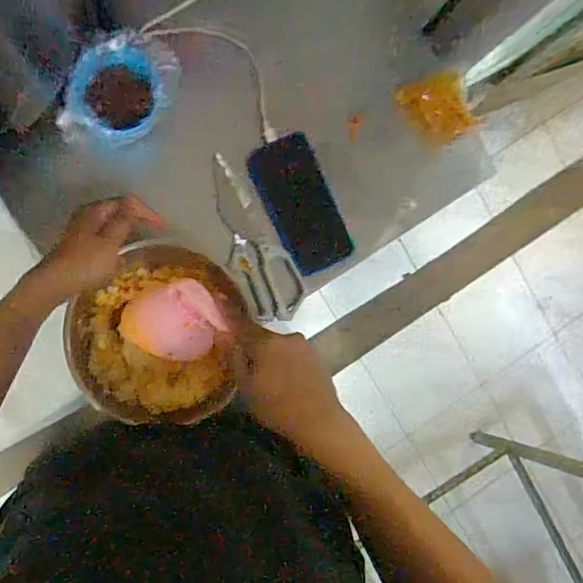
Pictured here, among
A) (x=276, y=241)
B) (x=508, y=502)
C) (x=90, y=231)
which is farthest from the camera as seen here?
(x=508, y=502)

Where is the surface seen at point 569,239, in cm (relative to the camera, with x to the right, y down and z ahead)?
(88.5, -14.6, 175.9)

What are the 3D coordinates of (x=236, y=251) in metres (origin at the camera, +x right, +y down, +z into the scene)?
(-0.070, -0.045, 0.582)

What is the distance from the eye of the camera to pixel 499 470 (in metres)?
1.53

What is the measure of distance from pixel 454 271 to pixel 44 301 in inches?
59.17

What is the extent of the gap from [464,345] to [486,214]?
422mm

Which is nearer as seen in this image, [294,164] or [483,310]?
[294,164]

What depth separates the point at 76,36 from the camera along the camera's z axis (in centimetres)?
49.2

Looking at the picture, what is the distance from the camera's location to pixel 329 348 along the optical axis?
1586 mm

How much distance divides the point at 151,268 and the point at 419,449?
1.31 metres

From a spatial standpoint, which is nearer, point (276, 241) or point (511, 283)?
point (276, 241)

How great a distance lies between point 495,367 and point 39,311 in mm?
1547

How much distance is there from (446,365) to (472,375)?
95mm

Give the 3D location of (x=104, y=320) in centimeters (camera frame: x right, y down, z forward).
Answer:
(-20.1, 3.1, 48.4)

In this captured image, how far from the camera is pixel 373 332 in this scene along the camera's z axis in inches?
63.33

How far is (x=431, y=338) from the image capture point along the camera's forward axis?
65.00 inches

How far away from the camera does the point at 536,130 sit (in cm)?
177.5

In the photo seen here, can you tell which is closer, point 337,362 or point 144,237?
point 144,237

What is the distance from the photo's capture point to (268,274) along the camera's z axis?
1.911 feet

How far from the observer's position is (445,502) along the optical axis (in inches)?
64.37

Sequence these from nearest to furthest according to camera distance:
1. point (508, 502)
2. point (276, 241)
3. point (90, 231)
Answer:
1. point (90, 231)
2. point (276, 241)
3. point (508, 502)

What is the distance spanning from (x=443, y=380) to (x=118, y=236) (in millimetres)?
1380

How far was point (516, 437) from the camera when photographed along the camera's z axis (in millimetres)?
1741
